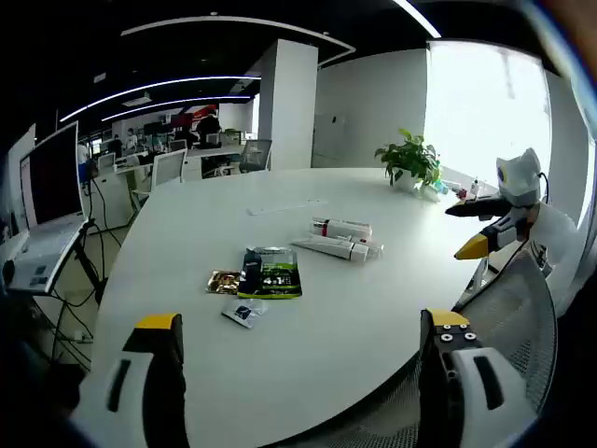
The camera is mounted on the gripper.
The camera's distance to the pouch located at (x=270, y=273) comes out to 38.2 centimeters.
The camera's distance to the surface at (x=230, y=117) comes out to 516.8 centimeters.
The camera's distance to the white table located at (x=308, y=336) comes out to 26.1 centimeters.
